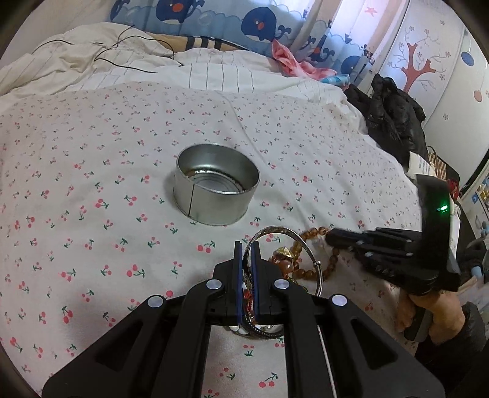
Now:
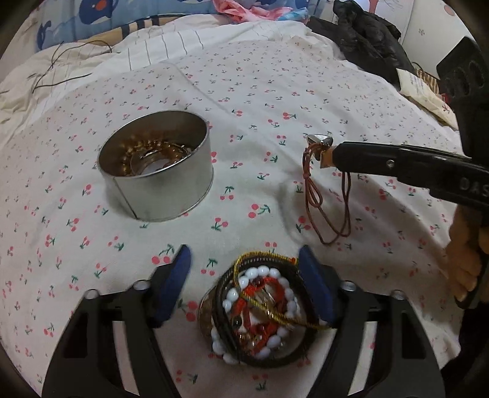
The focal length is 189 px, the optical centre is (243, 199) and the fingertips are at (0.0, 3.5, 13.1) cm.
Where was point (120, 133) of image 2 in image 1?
[193, 149]
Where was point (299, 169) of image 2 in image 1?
[304, 221]
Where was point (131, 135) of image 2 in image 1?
[199, 155]
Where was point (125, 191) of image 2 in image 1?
[196, 196]
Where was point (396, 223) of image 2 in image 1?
[364, 275]
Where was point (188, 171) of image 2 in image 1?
[238, 201]
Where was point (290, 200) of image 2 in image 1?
[294, 239]
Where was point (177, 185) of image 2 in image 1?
[226, 206]
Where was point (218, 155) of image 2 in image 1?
[255, 193]
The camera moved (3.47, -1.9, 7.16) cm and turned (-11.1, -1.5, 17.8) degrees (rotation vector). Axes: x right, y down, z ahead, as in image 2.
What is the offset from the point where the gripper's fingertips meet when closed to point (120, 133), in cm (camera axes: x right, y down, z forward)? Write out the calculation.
Match in image 1: (193, 149)
Lens distortion: too large to triangulate
Depth by eye ≈ 14.4 cm
Right of the camera ≈ -11.7 cm
Down from the camera ≈ -6.3 cm
From the fingertips = (right, down, depth) − fingertips = (-11.7, -6.3, 14.4) − (0.0, 3.5, 13.1) = (-11.7, -9.8, 1.3) cm
Between the fingers? no
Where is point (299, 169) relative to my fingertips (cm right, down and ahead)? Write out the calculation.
Match in image 1: (304, 221)
Lens distortion: small
With the camera's turn undone = (304, 221) rotated by (11.1, 1.5, -17.8) degrees = (308, 164)
Disparity in x = 308 − 299 = 9 px, too small to triangulate
Depth by eye ≈ 17.3 cm
Right of the camera ≈ 5.3 cm
Down from the camera ≈ -2.9 cm
From the fingertips = (right, down, depth) − fingertips = (5.3, -2.9, 17.3) − (0.0, 3.5, 13.1) = (5.3, -6.4, 4.2) cm
Between the fingers? no
